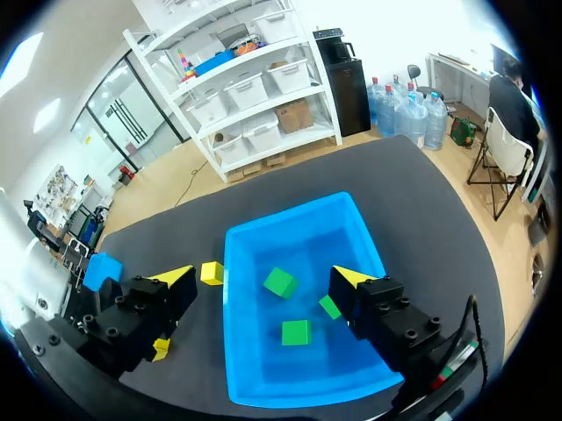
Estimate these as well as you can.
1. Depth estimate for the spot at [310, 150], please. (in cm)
Along the camera's viewing axis, the spot at [310, 150] is 158.7 centimeters out.
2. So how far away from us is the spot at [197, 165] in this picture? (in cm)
The distance between the lens and the spot at [197, 165] is 228.6 centimeters.
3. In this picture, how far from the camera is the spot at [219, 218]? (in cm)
The camera sees the spot at [219, 218] at a depth of 38.2 centimeters.
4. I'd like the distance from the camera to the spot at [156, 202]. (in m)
Looking through the camera, the spot at [156, 202] is about 2.183 meters away.
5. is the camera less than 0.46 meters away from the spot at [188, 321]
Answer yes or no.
yes
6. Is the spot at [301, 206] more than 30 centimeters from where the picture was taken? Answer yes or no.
no
